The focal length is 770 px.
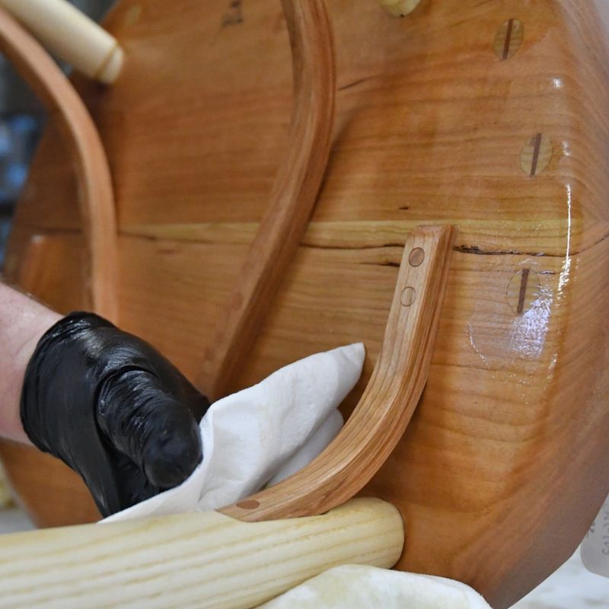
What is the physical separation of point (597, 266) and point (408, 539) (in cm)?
19

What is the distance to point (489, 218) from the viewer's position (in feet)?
1.50

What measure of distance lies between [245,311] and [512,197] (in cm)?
21

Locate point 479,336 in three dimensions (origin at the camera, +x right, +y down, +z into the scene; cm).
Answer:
(10, 2, 45)

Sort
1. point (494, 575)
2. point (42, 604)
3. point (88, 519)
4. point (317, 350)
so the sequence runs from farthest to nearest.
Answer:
point (88, 519) → point (317, 350) → point (494, 575) → point (42, 604)

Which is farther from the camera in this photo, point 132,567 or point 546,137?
point 546,137

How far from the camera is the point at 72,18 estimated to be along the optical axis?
763 mm

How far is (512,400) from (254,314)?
22 cm

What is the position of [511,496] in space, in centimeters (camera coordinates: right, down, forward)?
(11, 11, 42)

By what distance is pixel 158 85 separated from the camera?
763 mm

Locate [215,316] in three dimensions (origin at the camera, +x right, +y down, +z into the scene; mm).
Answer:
(-72, 10, 620)

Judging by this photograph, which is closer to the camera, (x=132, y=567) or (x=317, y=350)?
(x=132, y=567)

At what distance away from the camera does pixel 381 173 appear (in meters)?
0.53

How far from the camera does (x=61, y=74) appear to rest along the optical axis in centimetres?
79

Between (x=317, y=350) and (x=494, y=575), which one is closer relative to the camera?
(x=494, y=575)

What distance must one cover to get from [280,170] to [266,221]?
0.13 feet

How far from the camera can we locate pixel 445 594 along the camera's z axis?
391 millimetres

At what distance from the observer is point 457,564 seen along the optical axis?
44cm

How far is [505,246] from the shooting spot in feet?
1.47

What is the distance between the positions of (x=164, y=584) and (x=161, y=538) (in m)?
0.02

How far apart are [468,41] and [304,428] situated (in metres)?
0.27

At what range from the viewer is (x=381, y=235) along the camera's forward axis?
52cm

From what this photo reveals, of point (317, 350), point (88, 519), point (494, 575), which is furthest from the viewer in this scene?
point (88, 519)
